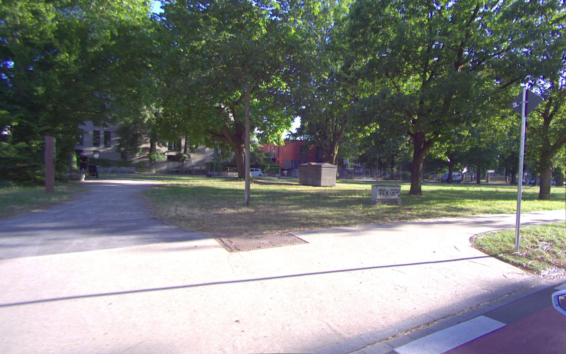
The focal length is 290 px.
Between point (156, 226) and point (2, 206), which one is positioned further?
point (2, 206)

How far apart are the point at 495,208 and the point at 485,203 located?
2.01 meters

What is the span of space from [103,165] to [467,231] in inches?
1680

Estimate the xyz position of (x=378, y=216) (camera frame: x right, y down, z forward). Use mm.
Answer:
(2727, 1031, 8437)

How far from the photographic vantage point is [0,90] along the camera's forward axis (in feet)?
44.0

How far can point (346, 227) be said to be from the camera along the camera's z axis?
6765mm

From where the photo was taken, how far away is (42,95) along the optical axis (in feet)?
39.5

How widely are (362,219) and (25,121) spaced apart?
13.5 meters

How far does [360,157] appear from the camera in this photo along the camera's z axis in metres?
71.7

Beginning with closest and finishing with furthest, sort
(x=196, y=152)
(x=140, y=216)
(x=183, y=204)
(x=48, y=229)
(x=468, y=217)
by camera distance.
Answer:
(x=48, y=229), (x=140, y=216), (x=183, y=204), (x=468, y=217), (x=196, y=152)

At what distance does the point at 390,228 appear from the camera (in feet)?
22.9

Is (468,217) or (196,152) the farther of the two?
(196,152)

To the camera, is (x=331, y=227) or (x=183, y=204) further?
(x=183, y=204)

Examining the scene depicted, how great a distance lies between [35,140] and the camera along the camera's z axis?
13.1 m

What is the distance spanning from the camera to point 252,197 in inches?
416

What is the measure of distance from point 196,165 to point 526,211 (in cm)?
4717

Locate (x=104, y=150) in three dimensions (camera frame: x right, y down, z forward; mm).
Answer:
(-27176, -4200, 43581)

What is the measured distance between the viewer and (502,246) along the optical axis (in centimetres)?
583

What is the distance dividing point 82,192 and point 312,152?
209 ft

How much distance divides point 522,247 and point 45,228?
9428 millimetres

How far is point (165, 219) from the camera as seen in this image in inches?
263

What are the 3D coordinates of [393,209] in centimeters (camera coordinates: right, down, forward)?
(358, 96, 962)

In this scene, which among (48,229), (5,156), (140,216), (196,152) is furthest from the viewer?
(196,152)
